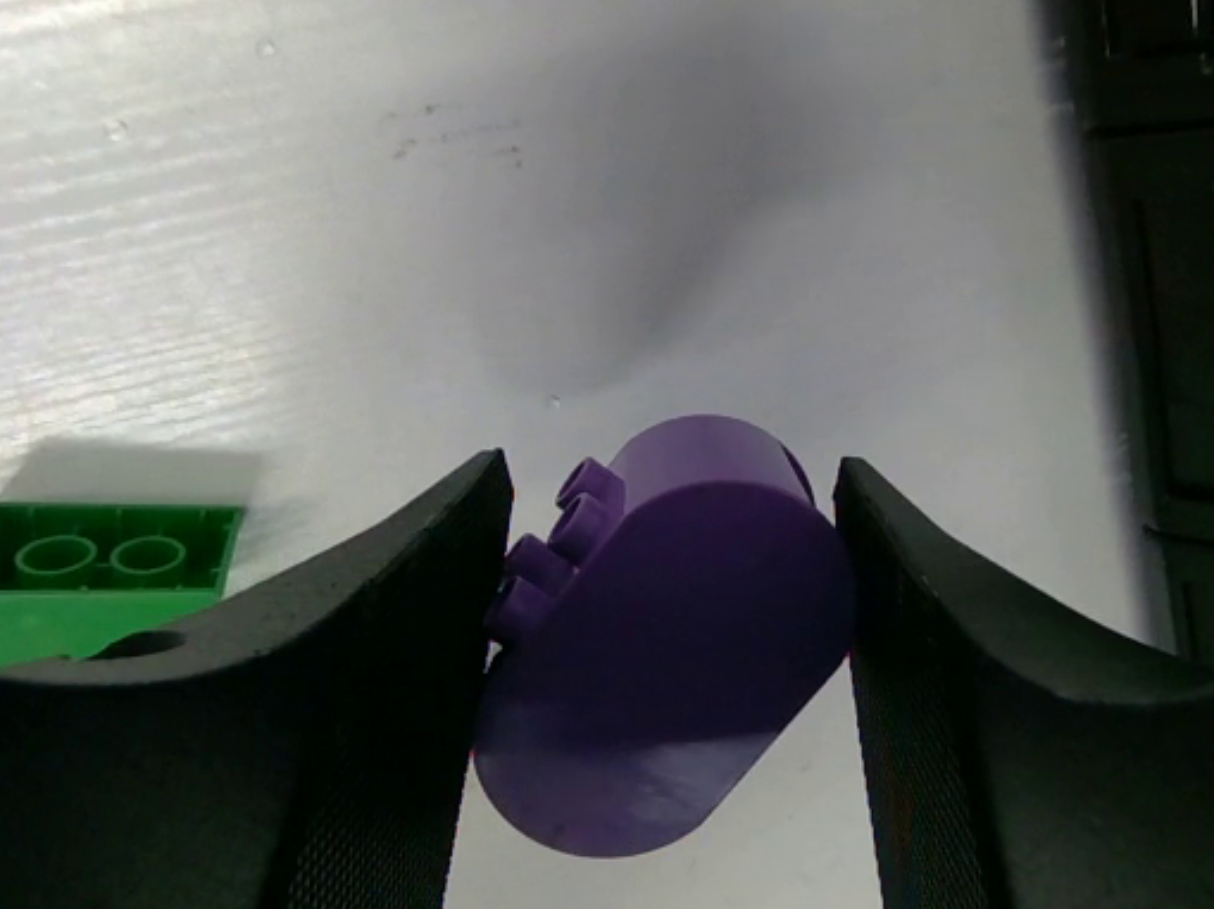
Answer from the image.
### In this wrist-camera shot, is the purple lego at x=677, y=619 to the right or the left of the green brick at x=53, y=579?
right

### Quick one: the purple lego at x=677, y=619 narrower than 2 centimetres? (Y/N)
N

